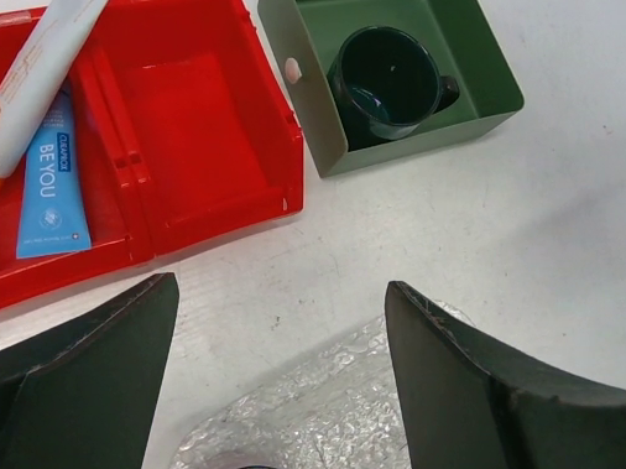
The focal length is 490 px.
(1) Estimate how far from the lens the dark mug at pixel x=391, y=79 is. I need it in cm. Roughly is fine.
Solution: About 43 cm
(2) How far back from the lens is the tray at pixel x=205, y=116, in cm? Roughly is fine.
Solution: About 41 cm
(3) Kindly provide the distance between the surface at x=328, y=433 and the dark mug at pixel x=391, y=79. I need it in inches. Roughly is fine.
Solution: About 12 in
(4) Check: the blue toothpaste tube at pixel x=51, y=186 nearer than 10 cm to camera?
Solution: No
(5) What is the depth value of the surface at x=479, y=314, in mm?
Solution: About 443 mm
